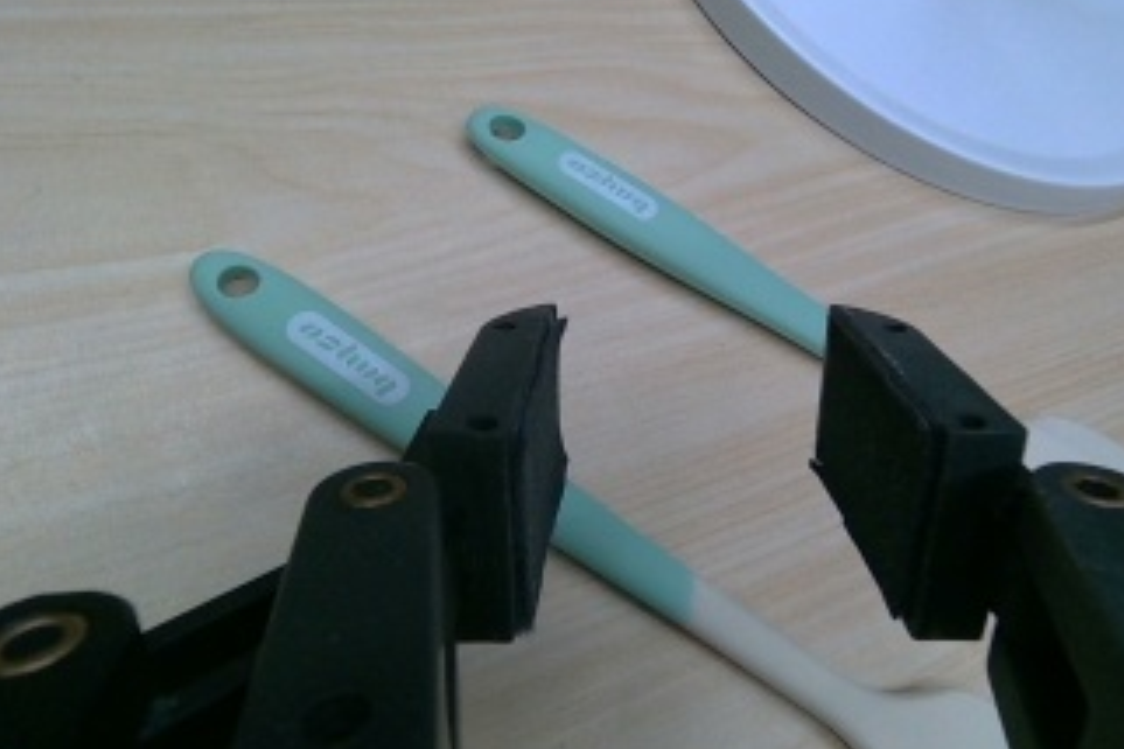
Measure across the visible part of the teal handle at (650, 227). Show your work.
Physical size ≈ 1.4 cm
Opposite edges: (635, 252), (667, 201)
Size in the image = √((667 − 635)² + (252 − 201)²) = 60 px
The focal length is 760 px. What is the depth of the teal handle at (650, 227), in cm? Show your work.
Depth = focal length × physical size ÷ size in the image = 760 × 1.4 ÷ 60 = 17.7 cm
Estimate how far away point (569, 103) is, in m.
0.187
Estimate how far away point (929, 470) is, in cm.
8.0
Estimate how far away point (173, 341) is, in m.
0.134
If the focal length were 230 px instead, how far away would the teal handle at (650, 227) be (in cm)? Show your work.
Depth = focal length × physical size ÷ size in the image = 230 × 1.4 ÷ 60 = 5.4 cm
